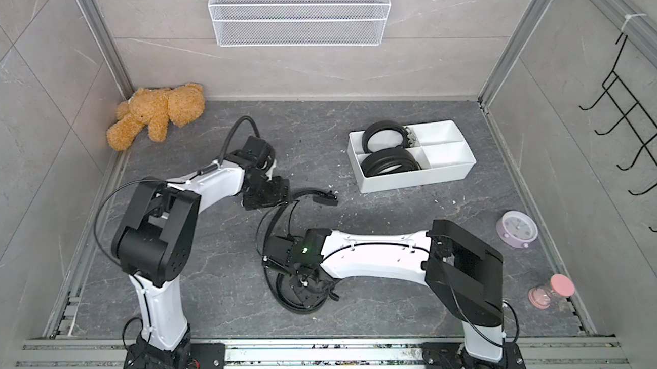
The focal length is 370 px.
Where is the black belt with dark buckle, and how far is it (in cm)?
(381, 161), 93.9 cm
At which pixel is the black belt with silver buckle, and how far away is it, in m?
(380, 126), 1.030 m
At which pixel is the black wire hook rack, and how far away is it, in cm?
(635, 129), 72.8 cm
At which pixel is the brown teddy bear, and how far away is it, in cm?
(153, 108), 107.8 cm
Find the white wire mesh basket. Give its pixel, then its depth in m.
(239, 17), 0.956 m
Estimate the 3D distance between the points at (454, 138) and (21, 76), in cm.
108.5
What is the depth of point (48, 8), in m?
0.842
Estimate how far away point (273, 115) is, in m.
1.196
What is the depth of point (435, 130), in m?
1.063
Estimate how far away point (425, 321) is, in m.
0.811
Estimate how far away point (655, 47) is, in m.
0.664
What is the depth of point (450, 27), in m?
1.065
